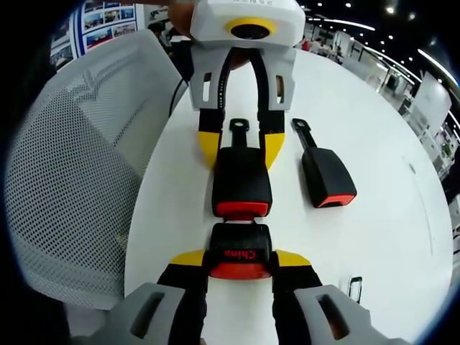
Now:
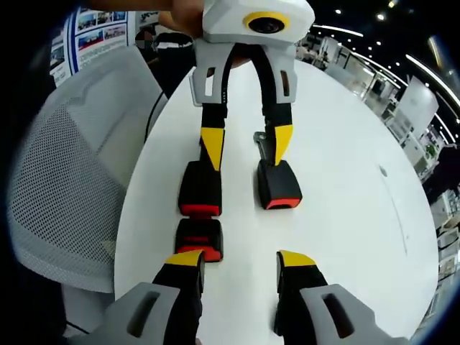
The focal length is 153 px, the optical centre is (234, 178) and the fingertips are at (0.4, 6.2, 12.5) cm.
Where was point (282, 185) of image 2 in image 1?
[335, 180]
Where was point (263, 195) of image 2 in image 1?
[314, 191]
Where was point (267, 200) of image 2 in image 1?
[321, 197]
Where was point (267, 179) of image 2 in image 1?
[320, 172]
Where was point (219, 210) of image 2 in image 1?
[267, 209]
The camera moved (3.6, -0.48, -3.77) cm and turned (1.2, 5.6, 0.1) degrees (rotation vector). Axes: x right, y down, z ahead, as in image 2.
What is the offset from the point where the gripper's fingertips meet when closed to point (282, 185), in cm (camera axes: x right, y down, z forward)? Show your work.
Same point in image 1: (335, 180)
Lens distortion: too large to triangulate
Estimated depth ≈ 19.1 cm
Right of the camera ≈ 6.2 cm
Down from the camera ≈ 0.9 cm
Offset = (right, down, depth) − fingertips = (6.2, 0.9, 19.1) − (0.4, 6.2, 12.5) = (5.8, -5.3, 6.6) cm
Between the fingers? no
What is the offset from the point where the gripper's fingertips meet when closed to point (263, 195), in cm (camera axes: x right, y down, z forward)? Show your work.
Same point in image 1: (314, 191)
Lens distortion: too large to triangulate
Estimated depth ≈ 19.6 cm
Right of the camera = (x − centre x) × depth / focal length = (263 − 234) × 19.6 / 153 = 3.7 cm
Down from the camera = (y − centre y) × depth / focal length = (195 − 178) × 19.6 / 153 = 2.2 cm
Offset = (right, down, depth) − fingertips = (3.7, 2.2, 19.6) − (0.4, 6.2, 12.5) = (3.3, -4.0, 7.1) cm
Between the fingers? no
